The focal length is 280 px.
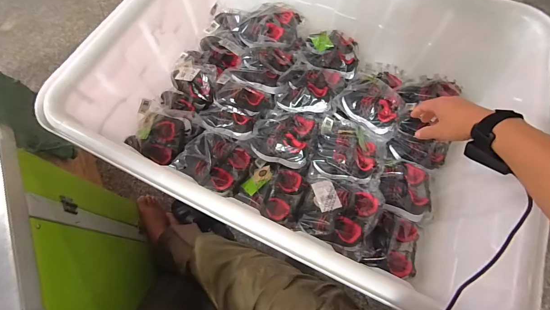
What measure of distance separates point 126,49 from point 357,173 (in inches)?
25.35

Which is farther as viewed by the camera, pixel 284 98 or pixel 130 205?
pixel 130 205

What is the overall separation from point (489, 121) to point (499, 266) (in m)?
0.254

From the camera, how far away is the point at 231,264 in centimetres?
56.3

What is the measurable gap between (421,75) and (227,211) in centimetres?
74.3

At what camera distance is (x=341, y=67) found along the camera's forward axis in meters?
0.833

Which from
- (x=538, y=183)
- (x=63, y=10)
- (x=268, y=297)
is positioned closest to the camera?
(x=538, y=183)

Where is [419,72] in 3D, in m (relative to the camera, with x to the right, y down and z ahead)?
(0.445, -0.255, 0.864)

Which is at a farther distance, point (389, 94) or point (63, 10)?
point (63, 10)

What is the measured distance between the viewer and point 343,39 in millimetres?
849

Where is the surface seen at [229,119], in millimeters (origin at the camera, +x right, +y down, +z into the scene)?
(-124, -95, 742)

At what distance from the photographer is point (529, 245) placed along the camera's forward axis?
0.455m

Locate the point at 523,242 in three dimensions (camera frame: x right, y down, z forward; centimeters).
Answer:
(40.1, 14.1, 45.9)

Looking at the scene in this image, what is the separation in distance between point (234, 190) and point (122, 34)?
0.465 m

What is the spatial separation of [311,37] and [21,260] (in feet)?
2.822

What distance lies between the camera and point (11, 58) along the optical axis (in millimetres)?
1408

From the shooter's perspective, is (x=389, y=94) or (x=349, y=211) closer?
(x=349, y=211)

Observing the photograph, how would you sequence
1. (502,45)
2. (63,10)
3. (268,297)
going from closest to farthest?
(268,297)
(502,45)
(63,10)

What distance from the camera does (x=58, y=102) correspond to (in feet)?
1.870

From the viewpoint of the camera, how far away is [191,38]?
2.840 ft

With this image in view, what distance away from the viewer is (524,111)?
0.572 meters

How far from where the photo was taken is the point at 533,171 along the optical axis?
34.1 cm

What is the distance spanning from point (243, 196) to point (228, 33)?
0.520 metres
